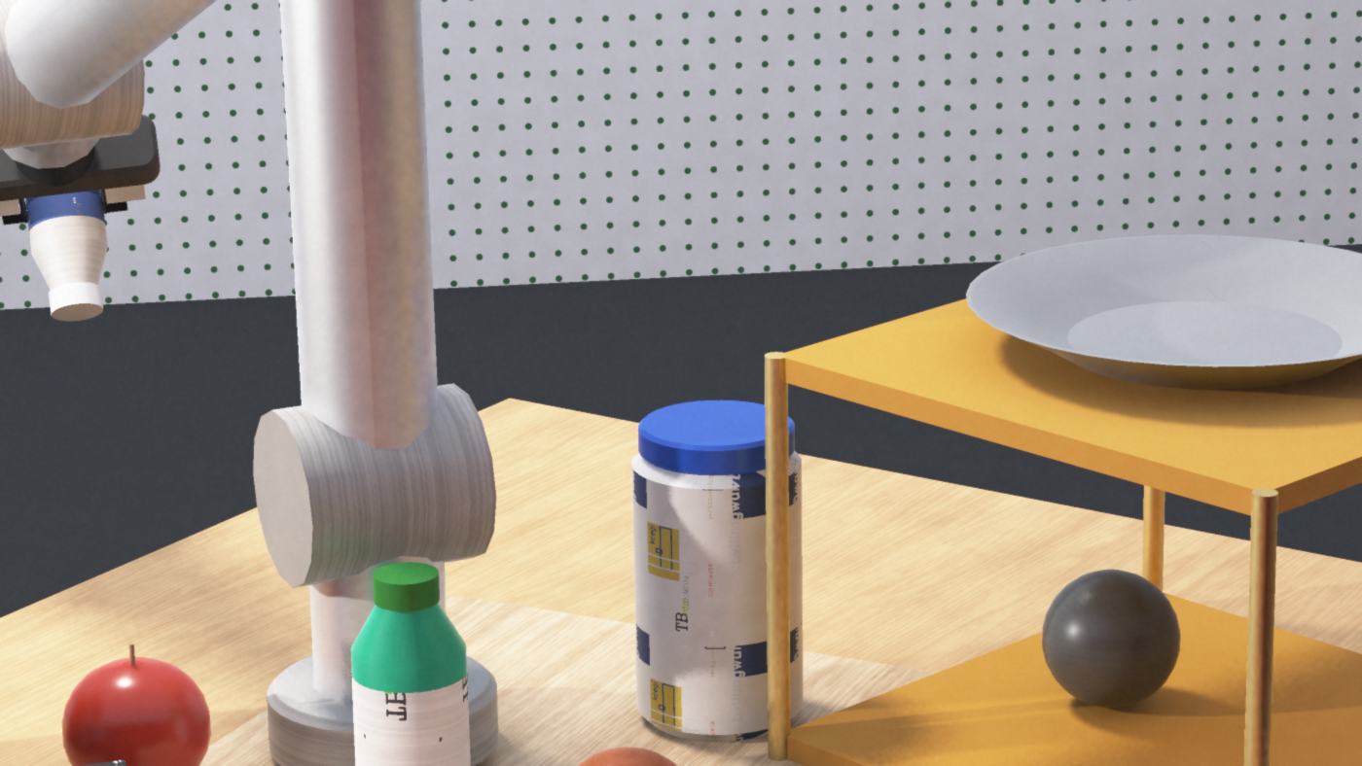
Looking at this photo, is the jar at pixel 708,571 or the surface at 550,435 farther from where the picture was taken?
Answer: surface at 550,435
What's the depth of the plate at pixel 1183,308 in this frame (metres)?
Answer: 1.88
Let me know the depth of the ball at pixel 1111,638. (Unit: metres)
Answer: 1.88
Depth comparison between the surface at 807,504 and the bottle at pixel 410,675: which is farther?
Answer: surface at 807,504
